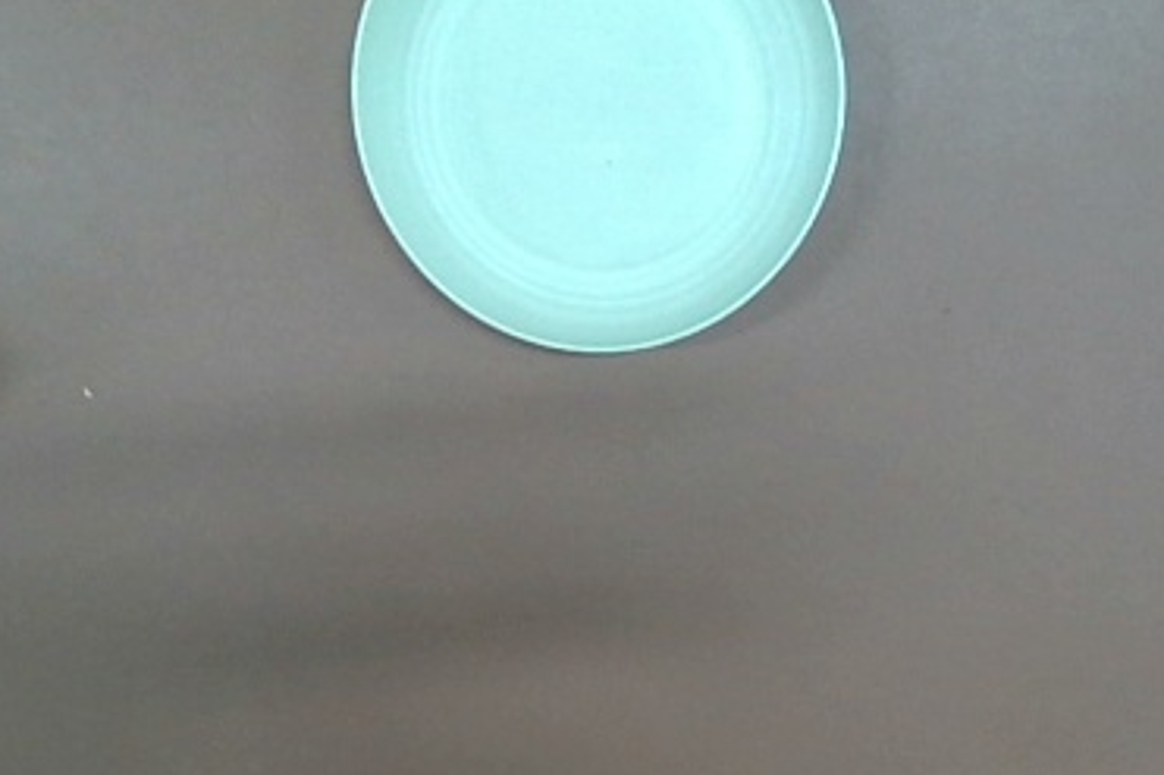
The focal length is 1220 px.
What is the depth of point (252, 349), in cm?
61.4
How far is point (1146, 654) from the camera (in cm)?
64.0
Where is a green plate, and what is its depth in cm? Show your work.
Pixel: (600, 48)
Edges: (352, 90), (842, 90)
Size in pixels = 842 − 352 = 490 px
Physical size ≈ 22.4 cm
Depth = focal length × physical size ÷ size in pixels = 1220 × 22.4 ÷ 490 = 55.8 cm
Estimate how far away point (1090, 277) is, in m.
0.585
